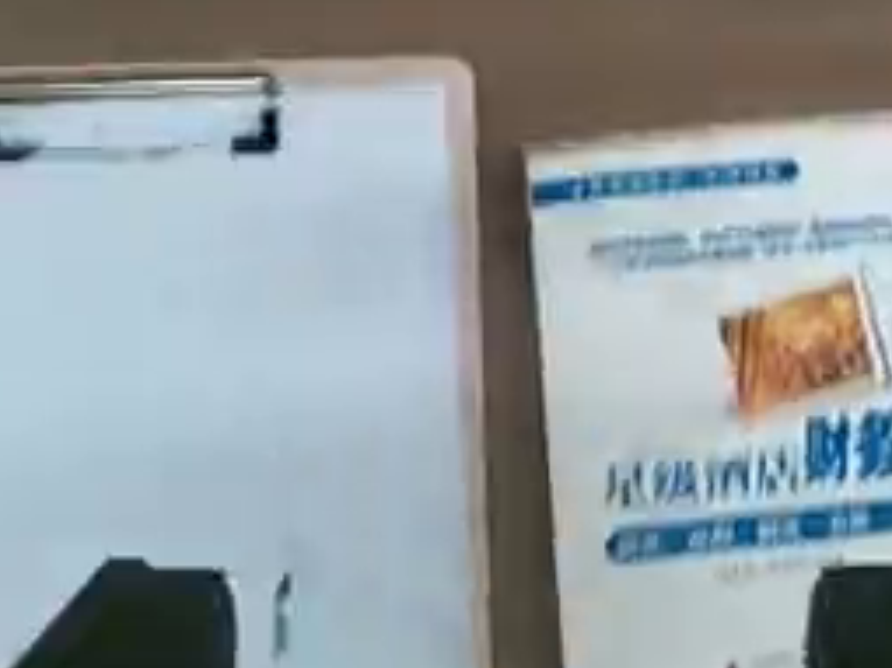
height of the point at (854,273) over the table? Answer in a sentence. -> Its height is 1.5 cm.
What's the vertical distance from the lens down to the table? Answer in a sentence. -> It's 44.6 cm up.
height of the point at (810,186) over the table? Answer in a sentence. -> It's 1.5 cm up.
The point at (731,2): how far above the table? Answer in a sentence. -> It's 0.0 cm up.
